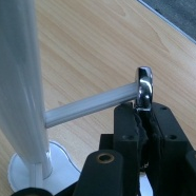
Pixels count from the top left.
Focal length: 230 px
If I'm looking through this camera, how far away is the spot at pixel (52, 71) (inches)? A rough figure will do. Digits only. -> 11
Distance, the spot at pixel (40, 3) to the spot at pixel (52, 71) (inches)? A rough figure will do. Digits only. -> 4
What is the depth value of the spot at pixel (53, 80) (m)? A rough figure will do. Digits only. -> 0.28
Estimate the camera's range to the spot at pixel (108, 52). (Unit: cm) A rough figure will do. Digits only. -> 31
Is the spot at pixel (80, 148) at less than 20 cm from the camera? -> no
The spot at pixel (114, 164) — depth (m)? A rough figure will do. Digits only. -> 0.07
